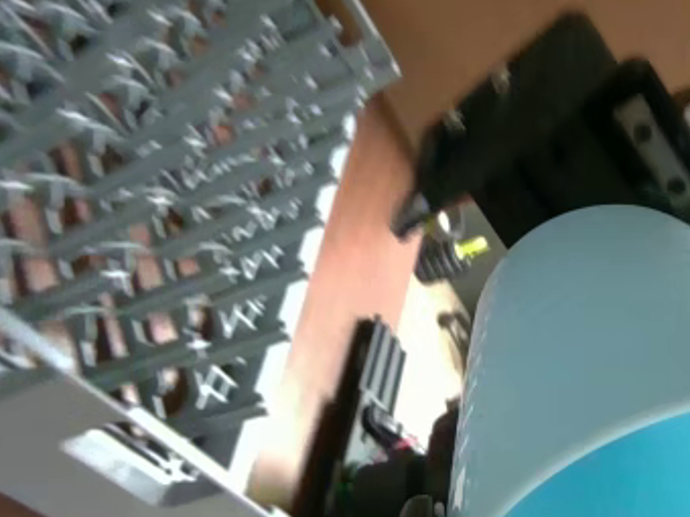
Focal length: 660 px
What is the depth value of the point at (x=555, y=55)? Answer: 0.169m
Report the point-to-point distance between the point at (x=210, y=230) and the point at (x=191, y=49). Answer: 0.183m
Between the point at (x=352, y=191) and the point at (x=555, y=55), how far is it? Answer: 0.568m
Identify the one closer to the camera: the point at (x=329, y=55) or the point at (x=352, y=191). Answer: the point at (x=329, y=55)
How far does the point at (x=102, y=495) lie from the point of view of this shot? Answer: 0.330m
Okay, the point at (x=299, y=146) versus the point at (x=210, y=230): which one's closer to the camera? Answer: the point at (x=210, y=230)
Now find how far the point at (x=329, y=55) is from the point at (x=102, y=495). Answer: 0.439m
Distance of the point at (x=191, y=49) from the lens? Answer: 0.549m
